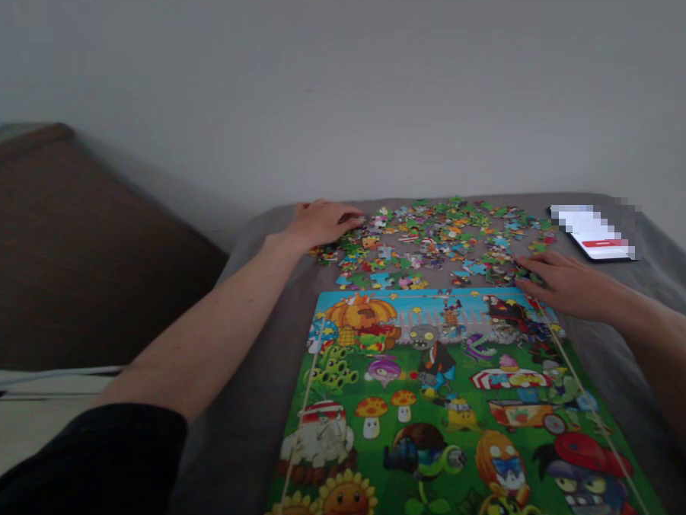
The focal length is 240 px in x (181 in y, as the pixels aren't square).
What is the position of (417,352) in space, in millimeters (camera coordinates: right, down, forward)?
(82, 140, 261)

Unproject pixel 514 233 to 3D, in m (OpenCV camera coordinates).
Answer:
(0.278, -0.054, 0.347)

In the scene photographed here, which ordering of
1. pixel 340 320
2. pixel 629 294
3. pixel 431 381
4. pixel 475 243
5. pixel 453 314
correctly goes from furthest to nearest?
pixel 475 243 > pixel 340 320 > pixel 453 314 > pixel 431 381 > pixel 629 294

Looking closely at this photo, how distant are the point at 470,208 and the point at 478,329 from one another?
283mm

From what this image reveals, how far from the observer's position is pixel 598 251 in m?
0.281

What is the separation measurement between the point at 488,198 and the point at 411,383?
16.52 inches

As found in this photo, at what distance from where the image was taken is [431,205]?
0.424m

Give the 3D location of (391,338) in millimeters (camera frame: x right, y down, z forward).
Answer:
(57, 125, 279)

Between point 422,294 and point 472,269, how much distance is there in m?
0.091

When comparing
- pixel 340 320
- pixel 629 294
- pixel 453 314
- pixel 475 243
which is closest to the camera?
pixel 629 294

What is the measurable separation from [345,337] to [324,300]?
0.070 m

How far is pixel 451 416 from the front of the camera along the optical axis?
213mm

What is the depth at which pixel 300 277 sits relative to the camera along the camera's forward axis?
1.222 feet

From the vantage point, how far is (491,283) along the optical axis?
0.299 m

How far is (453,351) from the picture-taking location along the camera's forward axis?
9.93 inches

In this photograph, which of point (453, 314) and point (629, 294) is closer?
point (629, 294)

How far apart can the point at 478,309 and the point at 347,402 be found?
0.629 feet

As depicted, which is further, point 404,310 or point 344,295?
point 344,295

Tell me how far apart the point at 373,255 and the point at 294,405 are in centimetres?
24.2

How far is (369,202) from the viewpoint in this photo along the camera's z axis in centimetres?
46.5

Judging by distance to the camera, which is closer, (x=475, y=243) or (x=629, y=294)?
(x=629, y=294)

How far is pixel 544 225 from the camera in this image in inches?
13.55

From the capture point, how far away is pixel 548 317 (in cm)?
24.8
